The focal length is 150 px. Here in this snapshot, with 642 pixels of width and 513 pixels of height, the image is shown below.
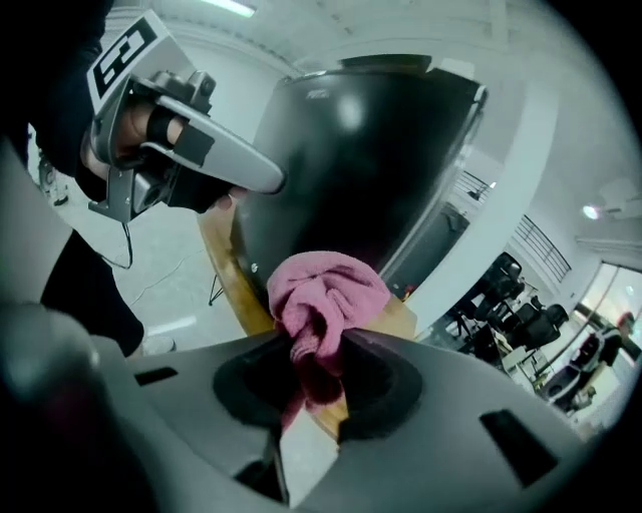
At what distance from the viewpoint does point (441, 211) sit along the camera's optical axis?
106.0 cm

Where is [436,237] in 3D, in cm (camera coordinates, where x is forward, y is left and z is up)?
(111.3, -102.2, 13.1)

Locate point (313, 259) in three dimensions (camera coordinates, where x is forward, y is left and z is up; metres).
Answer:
(0.099, 0.004, -0.004)

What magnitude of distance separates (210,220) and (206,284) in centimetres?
86.2

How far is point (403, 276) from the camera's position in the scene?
140.3 centimetres

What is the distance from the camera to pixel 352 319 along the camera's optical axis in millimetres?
95

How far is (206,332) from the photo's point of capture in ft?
2.691

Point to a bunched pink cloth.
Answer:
[324, 296]

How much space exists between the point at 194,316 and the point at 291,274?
48.54 inches

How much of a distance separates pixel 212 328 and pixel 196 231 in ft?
3.957

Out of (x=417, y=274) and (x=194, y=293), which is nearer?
(x=194, y=293)

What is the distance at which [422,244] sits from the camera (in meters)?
1.216

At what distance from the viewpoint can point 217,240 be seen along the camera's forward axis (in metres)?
0.457

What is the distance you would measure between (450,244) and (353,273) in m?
1.429

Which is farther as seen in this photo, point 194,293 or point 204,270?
point 204,270

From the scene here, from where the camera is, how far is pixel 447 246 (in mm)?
1051

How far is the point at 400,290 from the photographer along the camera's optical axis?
142.5 cm
